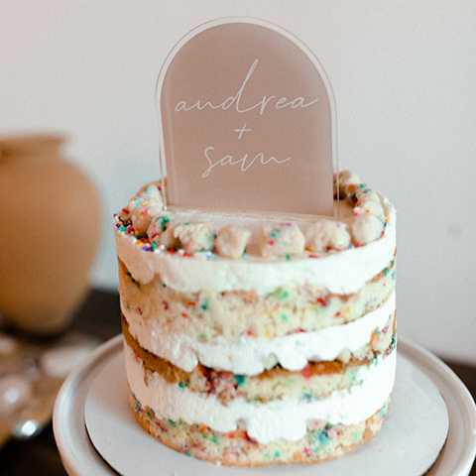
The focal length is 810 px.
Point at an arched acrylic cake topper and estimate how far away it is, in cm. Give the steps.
Location: (247, 121)
Edges: (201, 26), (291, 212)
Size in the image = √((291 - 201)² + (212 - 26)²) = 207 px
Real size ≈ 12.3 cm
Depth = focal length · real size / size in the image = 810 · 12.3 / 207 = 48.1 cm
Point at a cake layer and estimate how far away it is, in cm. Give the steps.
Location: (248, 307)
Edges: (123, 311), (389, 296)
Size in the image = √((389 - 123)² + (311 - 296)²) = 266 px
Real size ≈ 14.0 cm
Depth = focal length · real size / size in the image = 810 · 14.0 / 266 = 42.6 cm
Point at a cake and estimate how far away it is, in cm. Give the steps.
Location: (259, 325)
Edges: (122, 313), (394, 337)
Size in the image = √((394 - 122)² + (337 - 313)²) = 273 px
Real size ≈ 14.8 cm
Depth = focal length · real size / size in the image = 810 · 14.8 / 273 = 43.9 cm
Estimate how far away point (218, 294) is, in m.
0.42
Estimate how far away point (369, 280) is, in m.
0.44
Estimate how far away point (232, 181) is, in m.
0.50
